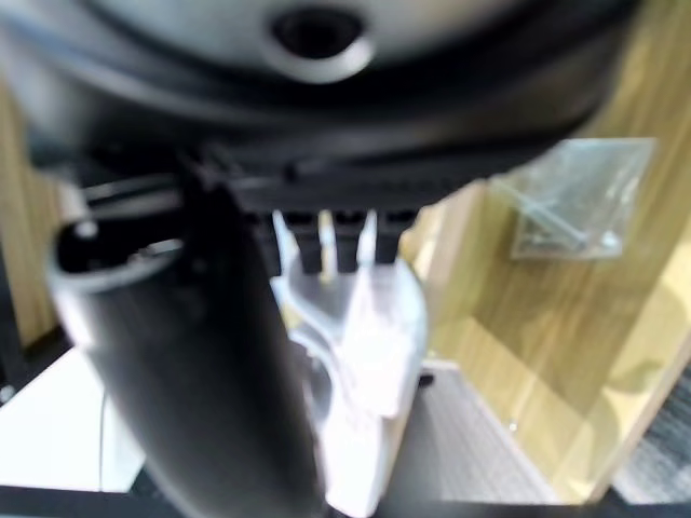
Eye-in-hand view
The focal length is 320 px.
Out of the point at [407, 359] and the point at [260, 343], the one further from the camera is the point at [407, 359].
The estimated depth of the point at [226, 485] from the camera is 7.6 cm.
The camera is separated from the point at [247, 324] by 6.6 cm.
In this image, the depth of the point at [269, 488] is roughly 8.5 cm.
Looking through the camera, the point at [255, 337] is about 6.9 cm away.
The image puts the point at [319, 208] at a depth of 7.4 cm.
